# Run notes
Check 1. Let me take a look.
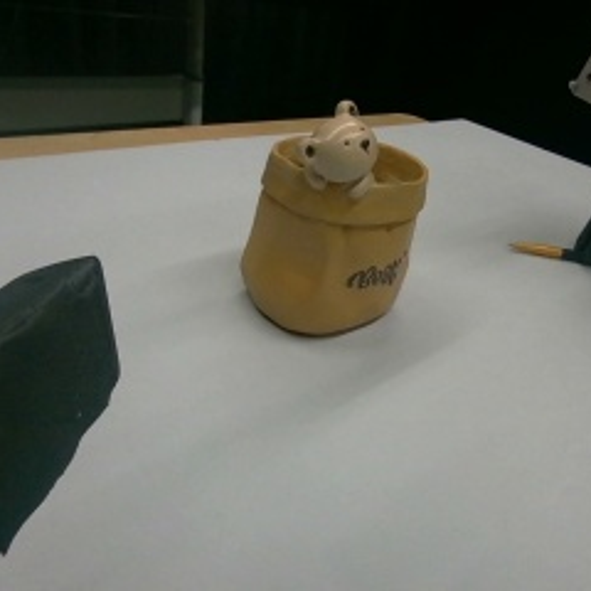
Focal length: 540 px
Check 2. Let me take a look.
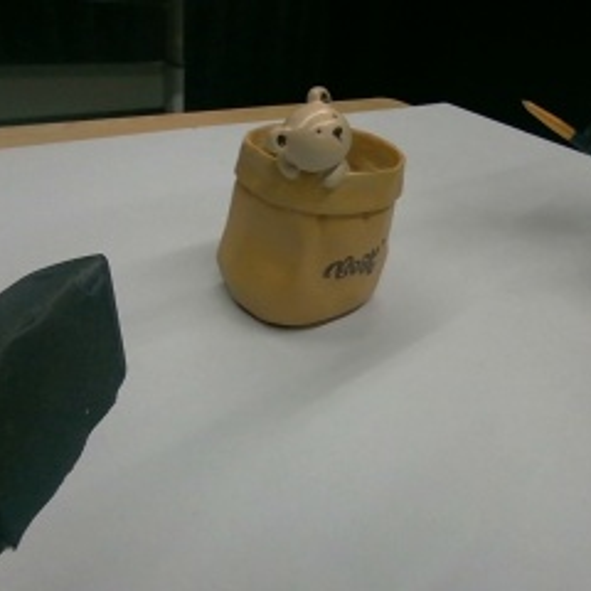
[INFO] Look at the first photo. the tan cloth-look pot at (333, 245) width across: 8 cm.
